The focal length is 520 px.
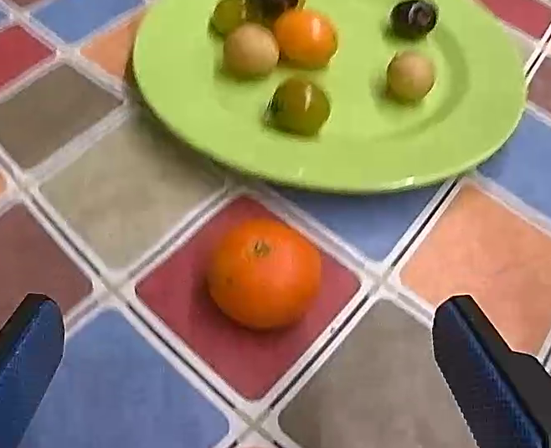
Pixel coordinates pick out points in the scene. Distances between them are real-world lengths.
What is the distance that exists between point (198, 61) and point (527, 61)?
0.213 m

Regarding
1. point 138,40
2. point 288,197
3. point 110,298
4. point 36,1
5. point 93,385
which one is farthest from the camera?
point 36,1

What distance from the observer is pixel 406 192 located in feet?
0.766

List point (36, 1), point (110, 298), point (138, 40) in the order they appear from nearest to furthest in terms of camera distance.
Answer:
point (110, 298) → point (138, 40) → point (36, 1)

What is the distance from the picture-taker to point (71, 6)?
1.070ft

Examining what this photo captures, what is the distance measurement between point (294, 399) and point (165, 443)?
1.89 inches

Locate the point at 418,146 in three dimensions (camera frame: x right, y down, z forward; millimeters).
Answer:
(66, -35, 230)

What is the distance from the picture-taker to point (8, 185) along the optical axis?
0.230 meters

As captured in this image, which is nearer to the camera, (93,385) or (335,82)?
(93,385)

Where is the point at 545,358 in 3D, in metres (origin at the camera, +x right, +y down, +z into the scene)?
(0.110, 0.058, 0.185)

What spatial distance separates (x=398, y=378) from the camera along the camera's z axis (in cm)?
18.3

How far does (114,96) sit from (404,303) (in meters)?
0.186

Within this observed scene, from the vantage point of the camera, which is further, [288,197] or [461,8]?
[461,8]

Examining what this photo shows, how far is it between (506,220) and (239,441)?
153 millimetres

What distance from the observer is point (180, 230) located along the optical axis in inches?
8.61

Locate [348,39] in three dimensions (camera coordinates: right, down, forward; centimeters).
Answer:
(4.5, -11.0, 29.4)

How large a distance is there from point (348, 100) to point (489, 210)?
0.306ft

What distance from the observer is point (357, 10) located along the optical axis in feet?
1.026

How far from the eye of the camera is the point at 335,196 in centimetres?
23.1

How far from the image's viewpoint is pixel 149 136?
0.251 metres

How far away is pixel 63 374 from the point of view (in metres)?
0.179

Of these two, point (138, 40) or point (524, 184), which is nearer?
point (524, 184)

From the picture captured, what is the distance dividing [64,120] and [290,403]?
186mm
